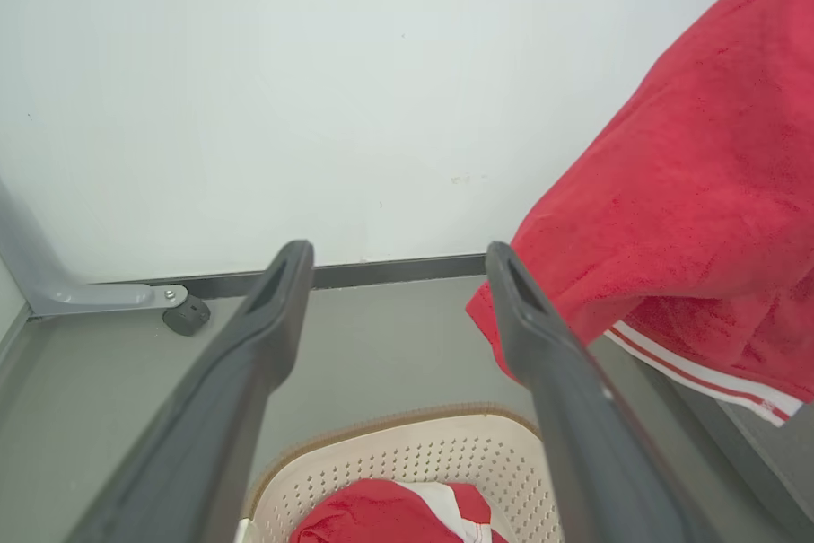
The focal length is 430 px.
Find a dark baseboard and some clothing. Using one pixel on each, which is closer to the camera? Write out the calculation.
Dark baseboard: pixel (220, 285), depth ≈ 68.4 cm
Clothing: pixel (380, 510), depth ≈ 43.0 cm
Compare the depths: 43.0 < 68.4
Closer to the camera: clothing
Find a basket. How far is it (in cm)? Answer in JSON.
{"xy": [471, 445], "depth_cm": 45.3}
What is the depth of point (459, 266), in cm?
77.4
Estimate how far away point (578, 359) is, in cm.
7.7
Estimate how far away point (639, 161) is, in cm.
15.9
